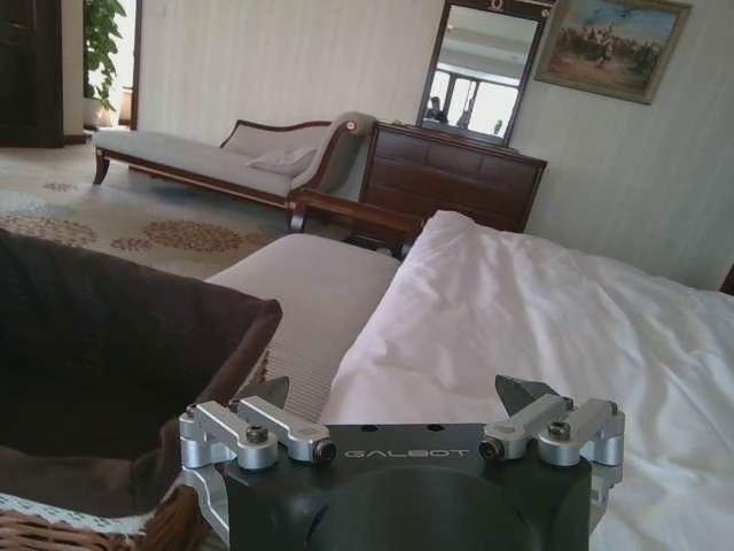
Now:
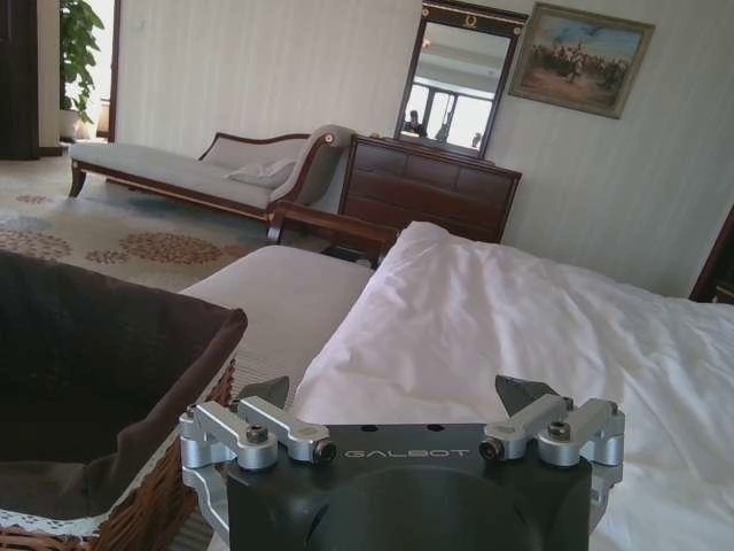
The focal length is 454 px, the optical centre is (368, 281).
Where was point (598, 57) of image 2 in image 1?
[629, 40]
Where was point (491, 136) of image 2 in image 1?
[516, 123]
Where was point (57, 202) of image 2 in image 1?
[82, 190]
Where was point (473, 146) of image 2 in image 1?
[495, 133]
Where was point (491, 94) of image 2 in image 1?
[515, 80]
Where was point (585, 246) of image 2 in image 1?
[611, 236]
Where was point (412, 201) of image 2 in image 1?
[434, 189]
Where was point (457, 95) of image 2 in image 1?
[478, 81]
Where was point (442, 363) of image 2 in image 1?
[479, 357]
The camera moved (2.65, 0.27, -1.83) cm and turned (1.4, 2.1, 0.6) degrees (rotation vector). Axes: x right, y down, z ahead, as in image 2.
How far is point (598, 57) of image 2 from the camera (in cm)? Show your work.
Same point in image 1: (629, 40)
Lens distortion: small
Corrected for the turn = (629, 40) rotated by (-1.4, -2.1, -0.6) degrees = (602, 56)
Shift in x = 602 - 598 = 4 px, too small to triangulate
Estimated depth ~ 309.3 cm
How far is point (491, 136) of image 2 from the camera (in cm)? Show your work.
Same point in image 1: (516, 123)
Lens distortion: small
Corrected for the turn = (516, 123) rotated by (-1.4, -2.1, -0.6) degrees = (495, 136)
Shift in x = 495 - 491 = 4 px, too small to triangulate
Estimated depth ~ 334.6 cm
